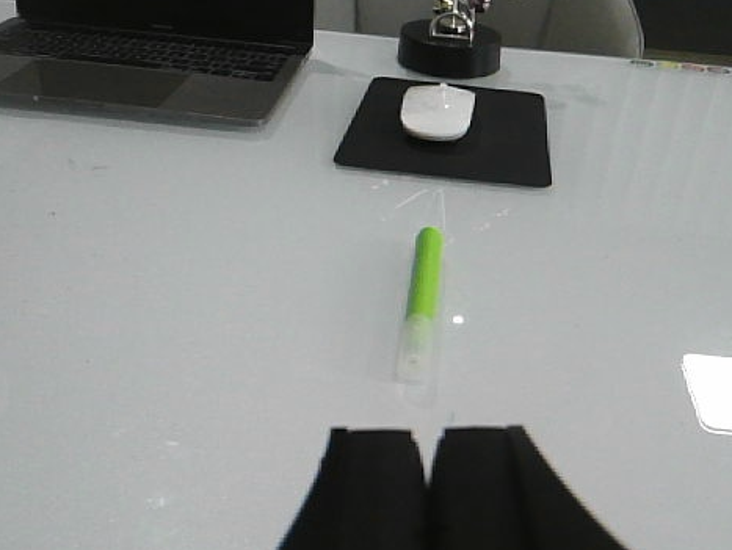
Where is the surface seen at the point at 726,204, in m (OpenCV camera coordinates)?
(0.263, -0.052, 0.552)

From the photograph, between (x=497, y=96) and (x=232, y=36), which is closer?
(x=497, y=96)

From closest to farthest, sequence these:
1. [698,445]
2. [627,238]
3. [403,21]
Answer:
[698,445] → [627,238] → [403,21]

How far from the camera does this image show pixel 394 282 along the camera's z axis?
1.463 ft

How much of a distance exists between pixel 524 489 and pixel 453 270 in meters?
0.37

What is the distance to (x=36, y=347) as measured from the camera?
38.6 cm

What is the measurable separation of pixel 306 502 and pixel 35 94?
61.8 cm

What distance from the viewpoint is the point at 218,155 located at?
22.82 inches

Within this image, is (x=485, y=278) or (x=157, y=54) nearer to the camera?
(x=485, y=278)

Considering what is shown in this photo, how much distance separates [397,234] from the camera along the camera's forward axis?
493 millimetres

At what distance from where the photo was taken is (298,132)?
62.4 cm

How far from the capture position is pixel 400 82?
0.73 meters

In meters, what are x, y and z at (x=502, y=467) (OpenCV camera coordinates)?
(0.019, 0.026, 0.104)

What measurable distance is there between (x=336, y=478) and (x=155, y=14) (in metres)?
0.78

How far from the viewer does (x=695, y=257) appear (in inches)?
19.05

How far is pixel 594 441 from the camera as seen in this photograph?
0.34m

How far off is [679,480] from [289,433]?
0.557 ft

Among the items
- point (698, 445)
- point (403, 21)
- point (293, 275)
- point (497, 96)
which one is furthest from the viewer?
point (403, 21)

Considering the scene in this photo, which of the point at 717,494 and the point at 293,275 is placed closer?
the point at 717,494

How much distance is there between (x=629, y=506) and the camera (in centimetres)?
31.2

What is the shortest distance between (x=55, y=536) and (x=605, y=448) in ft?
0.74

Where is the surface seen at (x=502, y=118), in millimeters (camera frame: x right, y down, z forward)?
(119, -137, 670)
